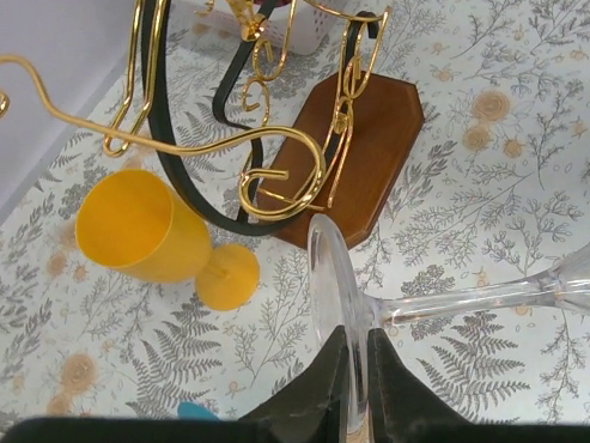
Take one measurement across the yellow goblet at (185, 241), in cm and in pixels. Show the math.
Real size ≈ 18.0 cm
Opposite edges: (84, 202), (259, 270)
Size in pixels = √((259 − 84)² + (270 − 202)²) = 188 px
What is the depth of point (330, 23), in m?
0.556
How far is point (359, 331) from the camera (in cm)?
13.5
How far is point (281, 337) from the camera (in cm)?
47.1
